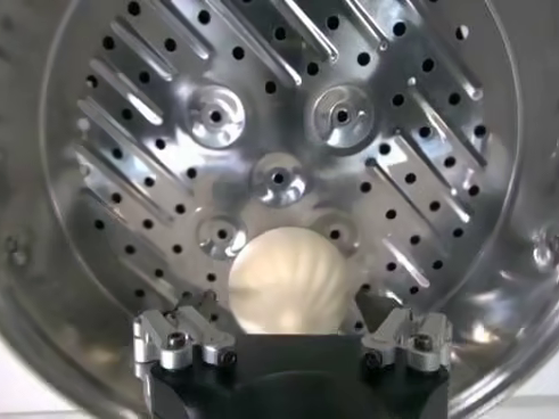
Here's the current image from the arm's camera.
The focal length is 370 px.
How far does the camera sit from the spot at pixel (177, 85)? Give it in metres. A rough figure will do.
From where the picture was taken, the spot at pixel (177, 85) is about 0.22 m away.
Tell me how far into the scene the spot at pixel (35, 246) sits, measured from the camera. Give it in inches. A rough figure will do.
The estimated depth of the spot at pixel (35, 246) from the camera is 8 in.
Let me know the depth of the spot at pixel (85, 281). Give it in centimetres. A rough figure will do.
Relative to the camera, the spot at pixel (85, 281) sits at a depth of 24 cm.
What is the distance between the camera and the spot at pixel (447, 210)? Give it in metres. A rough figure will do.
The camera is separated from the spot at pixel (447, 210) by 0.24 m.
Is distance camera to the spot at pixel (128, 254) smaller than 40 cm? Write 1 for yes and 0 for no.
1
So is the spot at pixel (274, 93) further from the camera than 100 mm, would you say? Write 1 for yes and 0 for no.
1
